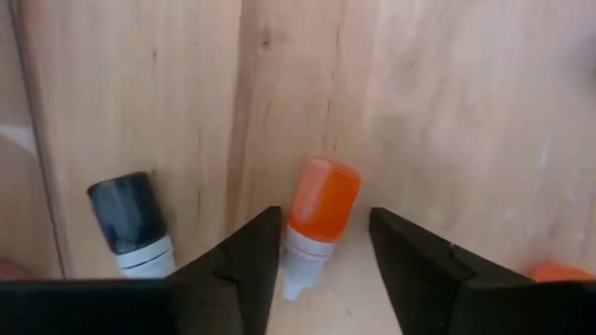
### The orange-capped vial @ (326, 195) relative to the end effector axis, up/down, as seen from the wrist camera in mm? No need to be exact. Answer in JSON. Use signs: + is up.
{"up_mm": 15}

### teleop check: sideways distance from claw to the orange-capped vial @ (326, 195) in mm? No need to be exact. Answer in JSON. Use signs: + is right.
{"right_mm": -2}

